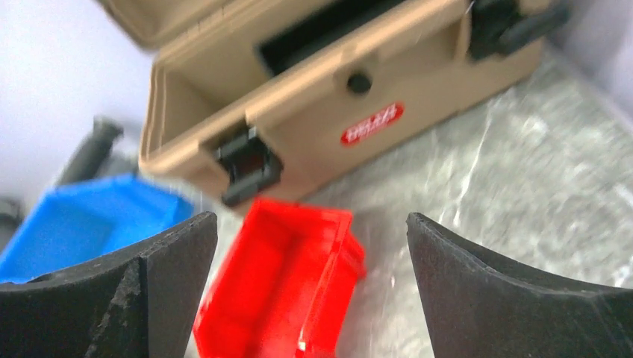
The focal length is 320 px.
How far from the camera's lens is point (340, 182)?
419mm

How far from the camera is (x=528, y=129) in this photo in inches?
13.94

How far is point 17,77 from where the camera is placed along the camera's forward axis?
1.827ft

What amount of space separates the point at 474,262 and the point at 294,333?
29.4cm

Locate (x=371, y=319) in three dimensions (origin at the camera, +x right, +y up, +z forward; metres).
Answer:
(0.047, -0.137, 0.312)

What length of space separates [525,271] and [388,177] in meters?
0.316

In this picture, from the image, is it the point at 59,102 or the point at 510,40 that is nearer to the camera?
the point at 510,40

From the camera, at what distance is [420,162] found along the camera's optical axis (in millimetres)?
387

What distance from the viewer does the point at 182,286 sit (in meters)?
0.112

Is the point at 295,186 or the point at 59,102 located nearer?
the point at 295,186

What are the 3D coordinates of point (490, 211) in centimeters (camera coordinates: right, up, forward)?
(16.8, -3.4, 32.2)

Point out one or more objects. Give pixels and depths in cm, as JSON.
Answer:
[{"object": "red bin", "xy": [291, 276], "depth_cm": 37.2}]

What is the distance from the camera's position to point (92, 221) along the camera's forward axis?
54.4 centimetres

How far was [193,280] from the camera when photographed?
0.398 ft

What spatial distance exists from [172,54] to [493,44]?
389 mm

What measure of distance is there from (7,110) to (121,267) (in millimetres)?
762

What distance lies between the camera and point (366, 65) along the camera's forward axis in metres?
0.281

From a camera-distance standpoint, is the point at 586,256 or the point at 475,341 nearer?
the point at 475,341
